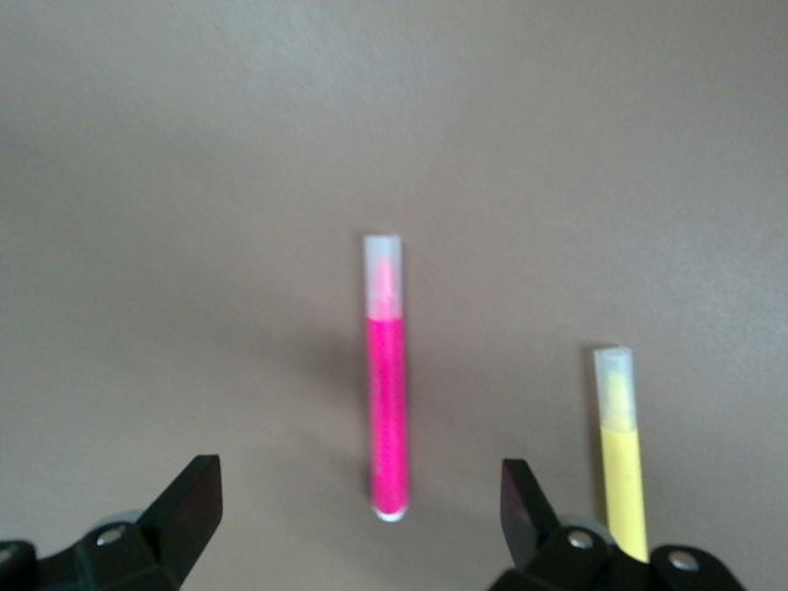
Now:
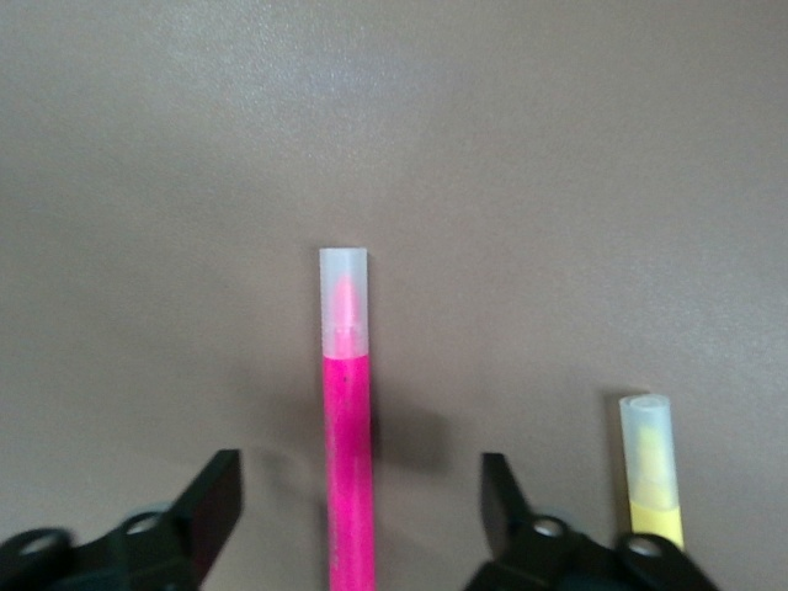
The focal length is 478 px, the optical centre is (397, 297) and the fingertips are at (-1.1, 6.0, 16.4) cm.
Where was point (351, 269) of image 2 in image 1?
[389, 253]
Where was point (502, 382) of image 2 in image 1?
[504, 338]
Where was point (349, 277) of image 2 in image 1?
[387, 259]
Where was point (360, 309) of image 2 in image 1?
[396, 283]
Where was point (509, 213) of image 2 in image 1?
[512, 206]
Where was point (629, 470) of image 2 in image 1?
[600, 404]
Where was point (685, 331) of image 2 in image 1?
[647, 298]
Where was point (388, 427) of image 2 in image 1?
[417, 372]
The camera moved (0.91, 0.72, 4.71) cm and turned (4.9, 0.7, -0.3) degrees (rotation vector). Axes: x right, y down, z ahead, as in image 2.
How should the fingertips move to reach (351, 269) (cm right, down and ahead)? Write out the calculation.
Same point in image 1: (389, 253)
Lens distortion: small
With the camera's turn undone = (389, 253) rotated by (-4.9, -0.7, 0.3) degrees = (383, 294)
Disparity in x = 383 - 351 = 32 px
Pixels from centre = 383 - 397 = -14 px
Depth = (focal length × move right - pixels from centre × move ahead) / disparity = (478 × 0.91 - (-14) × 4.71) / 32 = (434.98 - (-65.94)) / 32 = 500.92 / 32 = 15.7 cm
Right of the camera = (x - centre x) × depth / focal length = (351 - 397) × 15.7 / 478 = -1.5 cm
Down from the camera = (y - centre y) × depth / focal length = (269 - 297) × 15.7 / 478 = -0.9 cm
From the fingertips = (right, down, depth) - fingertips = (-1.5, -0.9, 15.7) - (-1.1, 6.0, 16.4) = (-0.4, -6.9, -0.7) cm
Between the fingers? no
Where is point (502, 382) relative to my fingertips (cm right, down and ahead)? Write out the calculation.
Same point in image 1: (504, 338)
Lens distortion: small
With the camera's turn undone = (504, 338) rotated by (-4.9, -0.7, 0.3) degrees = (499, 380)
Disparity in x = 499 - 502 = -3 px, too small to triangulate
Estimated depth ≈ 16.3 cm
Right of the camera = (x - centre x) × depth / focal length = (502 - 397) × 16.3 / 478 = 3.6 cm
Down from the camera = (y - centre y) × depth / focal length = (382 - 297) × 16.3 / 478 = 2.9 cm
From the fingertips = (right, down, depth) - fingertips = (3.6, 2.9, 16.3) - (-1.1, 6.0, 16.4) = (4.7, -3.1, -0.1) cm
Between the fingers? no
